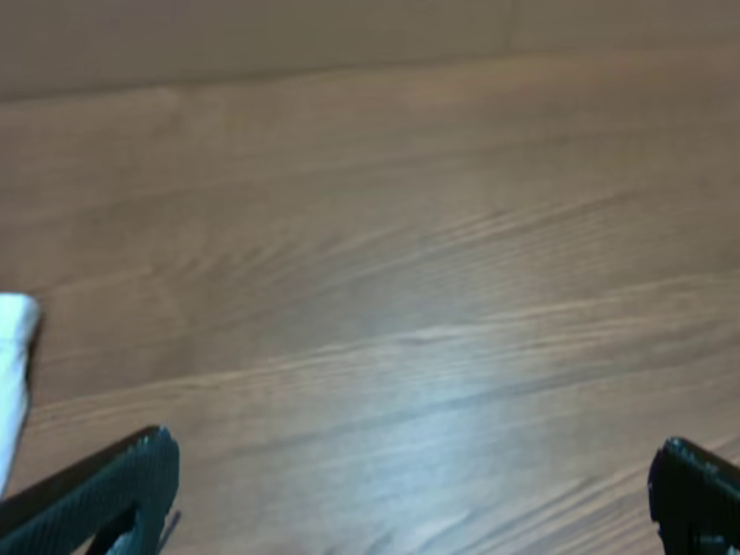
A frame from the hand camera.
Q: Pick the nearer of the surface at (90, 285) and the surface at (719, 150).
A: the surface at (90, 285)
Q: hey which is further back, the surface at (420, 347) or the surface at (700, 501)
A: the surface at (420, 347)
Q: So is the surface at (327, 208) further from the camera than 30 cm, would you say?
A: yes
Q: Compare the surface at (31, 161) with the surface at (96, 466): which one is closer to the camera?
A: the surface at (96, 466)
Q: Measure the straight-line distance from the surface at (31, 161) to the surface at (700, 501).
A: approximately 66.5 cm
